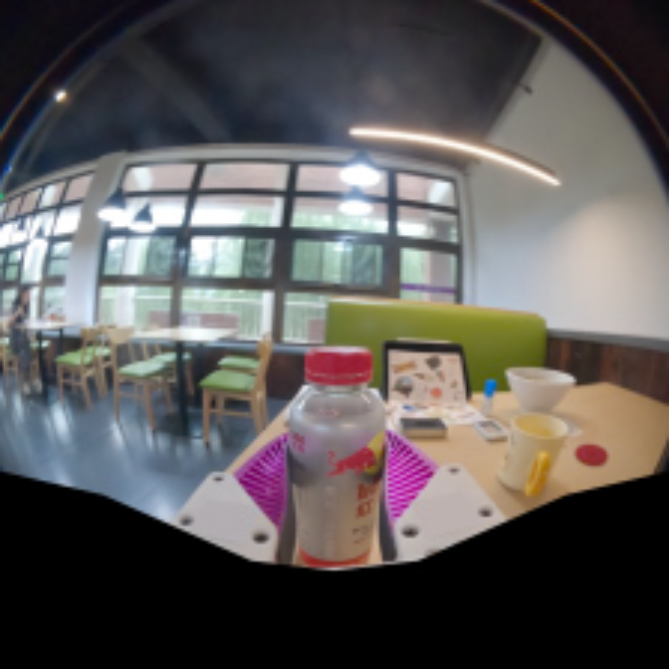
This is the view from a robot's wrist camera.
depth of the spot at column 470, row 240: 282.6 centimeters.
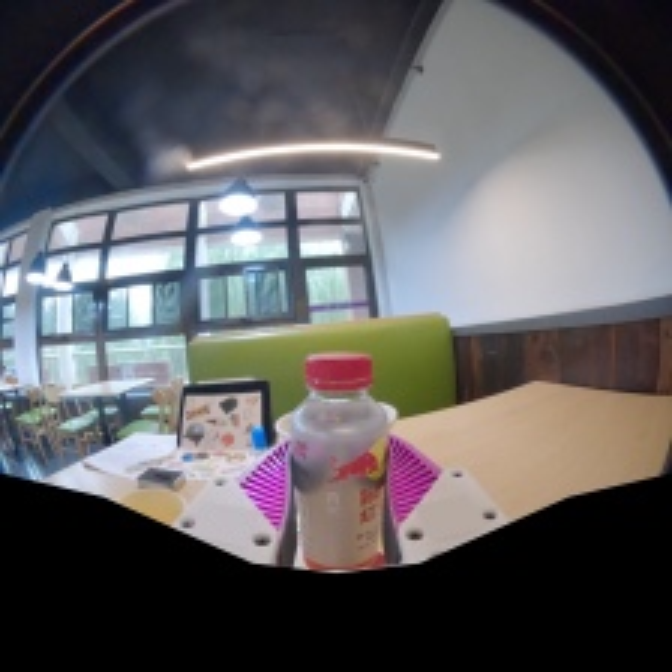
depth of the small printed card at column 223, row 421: 55.4 centimeters.
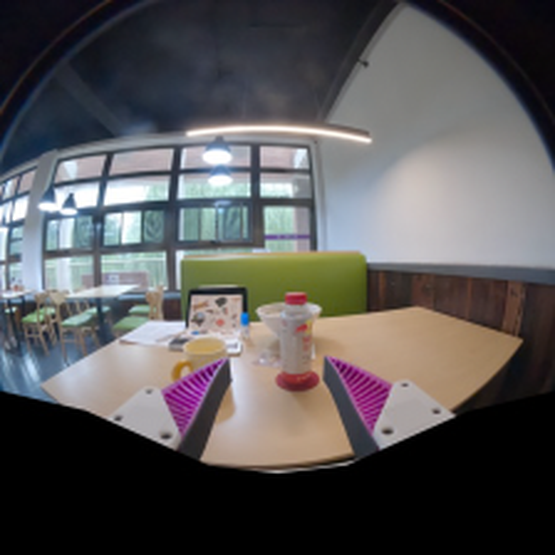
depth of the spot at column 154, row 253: 283.1 centimeters.
